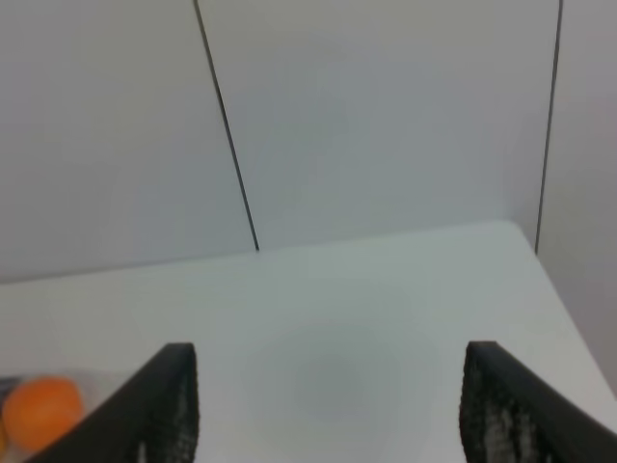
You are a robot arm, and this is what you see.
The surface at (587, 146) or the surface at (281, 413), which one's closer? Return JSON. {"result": "surface at (281, 413)"}
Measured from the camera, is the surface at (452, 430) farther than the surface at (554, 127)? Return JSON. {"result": false}
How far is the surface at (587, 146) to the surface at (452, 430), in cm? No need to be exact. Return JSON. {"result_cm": 41}
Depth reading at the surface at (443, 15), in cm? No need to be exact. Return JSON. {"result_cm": 61}
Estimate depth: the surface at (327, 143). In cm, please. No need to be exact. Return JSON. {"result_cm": 71}
